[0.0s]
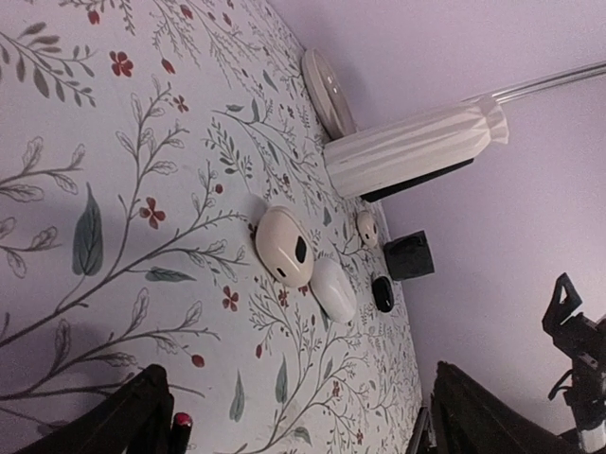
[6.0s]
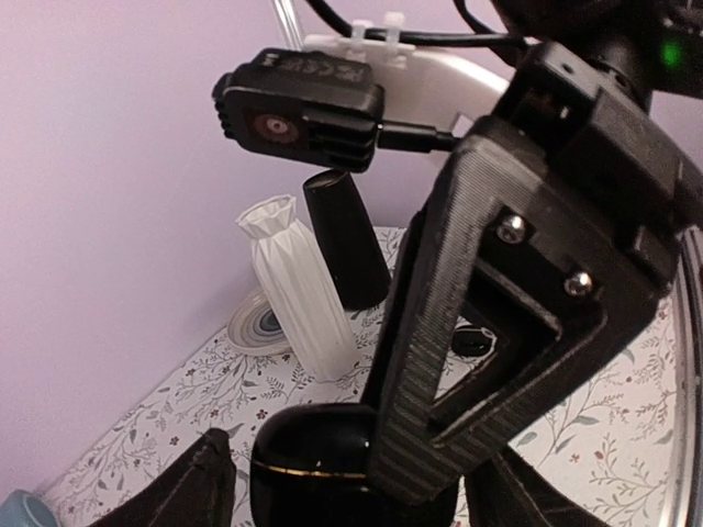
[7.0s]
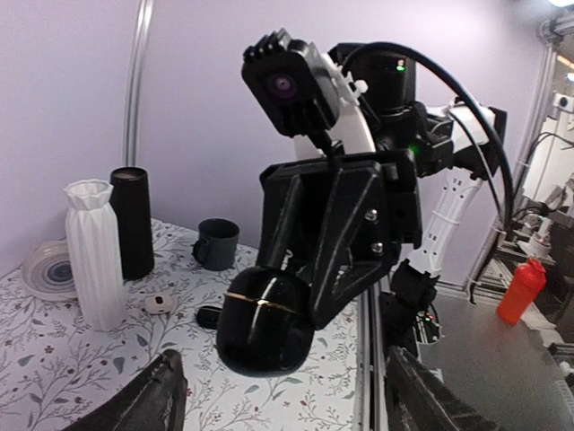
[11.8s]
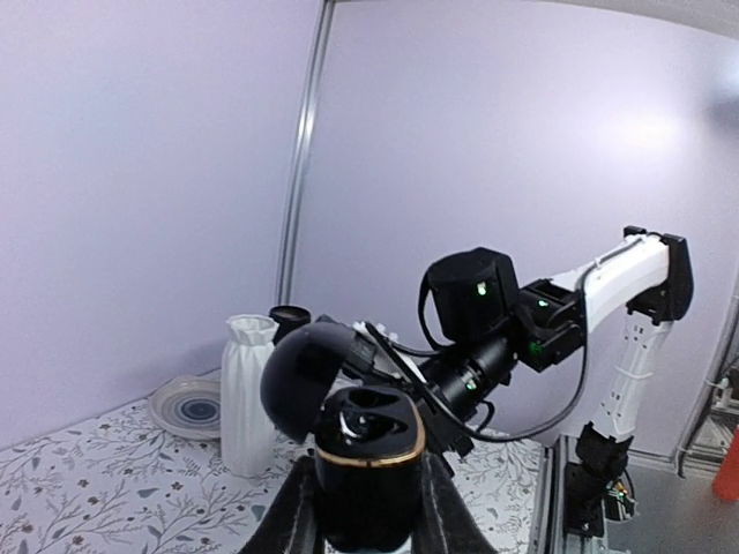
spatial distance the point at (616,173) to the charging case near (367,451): 784 millimeters
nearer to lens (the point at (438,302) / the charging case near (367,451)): the charging case near (367,451)
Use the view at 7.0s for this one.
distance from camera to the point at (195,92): 716 millimeters
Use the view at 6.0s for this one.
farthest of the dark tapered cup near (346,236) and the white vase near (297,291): the dark tapered cup
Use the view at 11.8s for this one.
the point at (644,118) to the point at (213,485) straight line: 987 millimeters
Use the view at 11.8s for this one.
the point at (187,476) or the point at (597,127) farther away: the point at (597,127)
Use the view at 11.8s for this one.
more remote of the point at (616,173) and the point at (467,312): the point at (616,173)
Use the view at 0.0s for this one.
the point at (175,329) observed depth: 126 millimeters
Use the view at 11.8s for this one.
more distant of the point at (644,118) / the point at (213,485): the point at (644,118)
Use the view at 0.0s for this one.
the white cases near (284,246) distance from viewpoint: 196 millimeters
